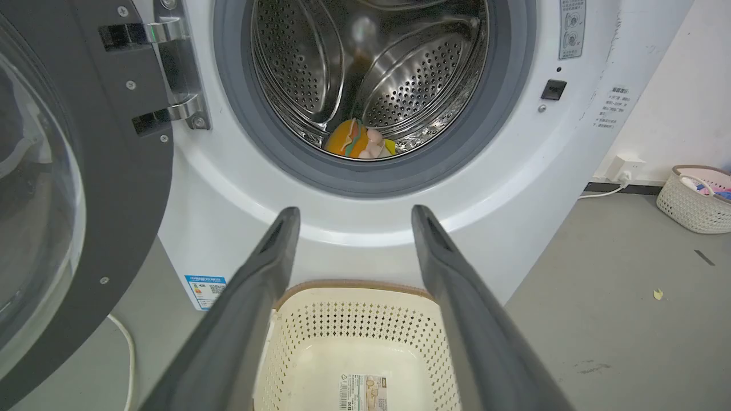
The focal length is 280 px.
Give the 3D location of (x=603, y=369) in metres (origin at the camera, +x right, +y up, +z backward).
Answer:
(0.486, -0.342, -0.529)

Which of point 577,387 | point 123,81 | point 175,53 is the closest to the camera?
point 123,81

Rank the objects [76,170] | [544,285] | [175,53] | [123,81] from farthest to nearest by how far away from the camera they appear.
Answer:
[544,285]
[175,53]
[123,81]
[76,170]

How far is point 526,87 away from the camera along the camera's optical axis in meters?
0.31

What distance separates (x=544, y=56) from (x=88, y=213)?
18.57 inches

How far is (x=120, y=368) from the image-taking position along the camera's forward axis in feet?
1.57

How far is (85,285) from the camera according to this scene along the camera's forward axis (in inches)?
10.01

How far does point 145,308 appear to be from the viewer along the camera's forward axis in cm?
56.9

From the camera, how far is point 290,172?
0.38 meters

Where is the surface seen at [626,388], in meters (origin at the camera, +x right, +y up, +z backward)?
(0.515, -0.367, -0.502)

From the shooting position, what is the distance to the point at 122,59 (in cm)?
22.4

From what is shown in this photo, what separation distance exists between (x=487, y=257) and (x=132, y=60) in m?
0.51

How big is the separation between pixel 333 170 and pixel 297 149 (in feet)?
0.20

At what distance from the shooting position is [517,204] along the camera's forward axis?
386 millimetres

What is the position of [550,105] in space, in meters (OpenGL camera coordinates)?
(0.224, 0.112, -0.322)

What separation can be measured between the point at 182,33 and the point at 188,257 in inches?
13.01

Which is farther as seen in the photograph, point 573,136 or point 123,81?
point 573,136

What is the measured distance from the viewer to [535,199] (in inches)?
15.03

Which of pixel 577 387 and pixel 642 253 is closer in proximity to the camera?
pixel 577 387

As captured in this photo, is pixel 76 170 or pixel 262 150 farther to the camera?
pixel 262 150

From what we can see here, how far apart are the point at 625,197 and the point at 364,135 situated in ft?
3.69

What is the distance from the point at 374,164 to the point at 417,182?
3.59 inches

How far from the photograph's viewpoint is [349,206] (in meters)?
0.41
